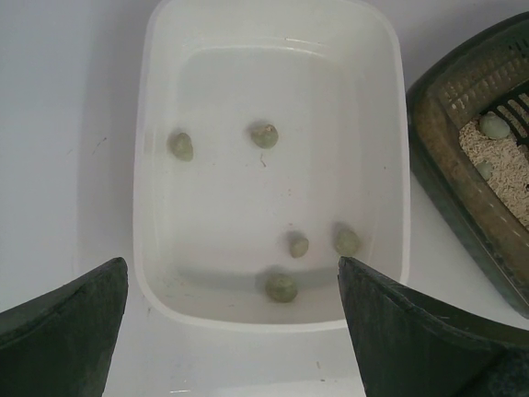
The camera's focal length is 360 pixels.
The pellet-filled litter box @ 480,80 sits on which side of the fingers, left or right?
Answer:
right
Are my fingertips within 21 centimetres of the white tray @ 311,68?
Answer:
no
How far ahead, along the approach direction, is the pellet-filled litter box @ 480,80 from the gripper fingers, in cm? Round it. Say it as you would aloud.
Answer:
thirty centimetres
